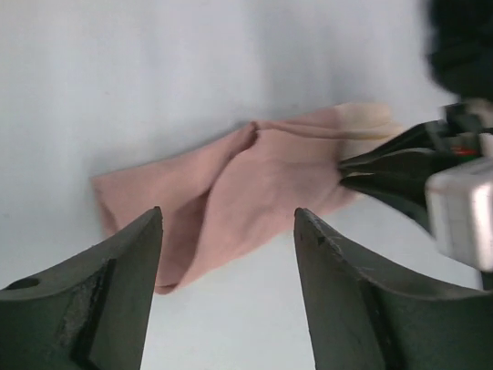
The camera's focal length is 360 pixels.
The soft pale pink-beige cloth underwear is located 10.4 cm from the end effector's fingertips.
